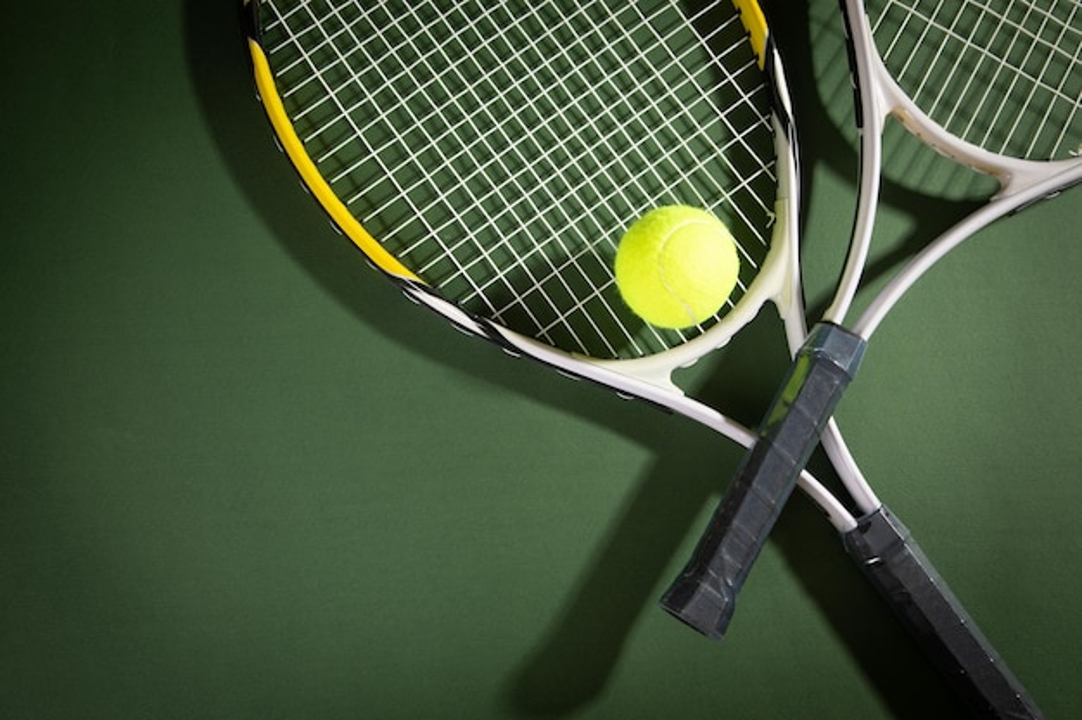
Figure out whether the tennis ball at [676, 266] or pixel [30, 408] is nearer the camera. Between pixel [30, 408] and the tennis ball at [676, 266], the one more in the foreground is the tennis ball at [676, 266].
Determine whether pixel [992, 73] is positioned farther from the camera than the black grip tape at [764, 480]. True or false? True.
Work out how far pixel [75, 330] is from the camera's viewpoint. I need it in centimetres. The scene depth at pixel [75, 330] is 83.9 centimeters.
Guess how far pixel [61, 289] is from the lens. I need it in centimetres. From the lens, pixel [61, 289] is about 84.1 centimeters away.
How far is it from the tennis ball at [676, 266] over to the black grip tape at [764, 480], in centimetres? Going straight from the tennis ball at [676, 266] to the black grip tape at [764, 480] covers 12.4 centimeters.
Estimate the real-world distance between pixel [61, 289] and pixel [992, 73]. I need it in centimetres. Between pixel [61, 289] and pixel [992, 73], the distance is 59.1 centimeters.
